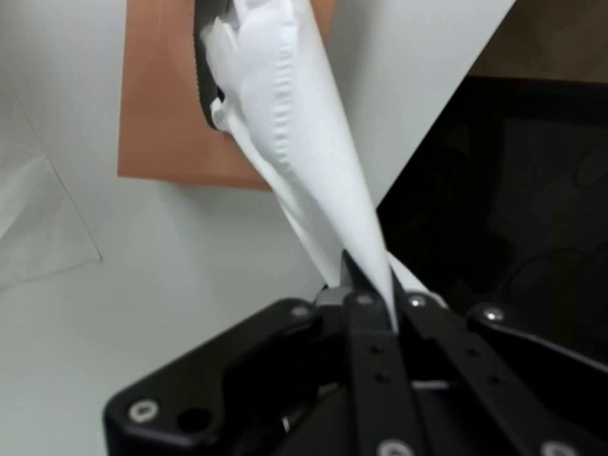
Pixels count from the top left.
what depth is the point at (579, 135) at
Answer: 48.8 centimetres from the camera.
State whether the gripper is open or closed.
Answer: The gripper is closed, pinching the white tissue.
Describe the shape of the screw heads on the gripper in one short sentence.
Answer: The screw heads are round.
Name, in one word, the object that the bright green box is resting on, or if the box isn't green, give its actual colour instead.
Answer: Brown
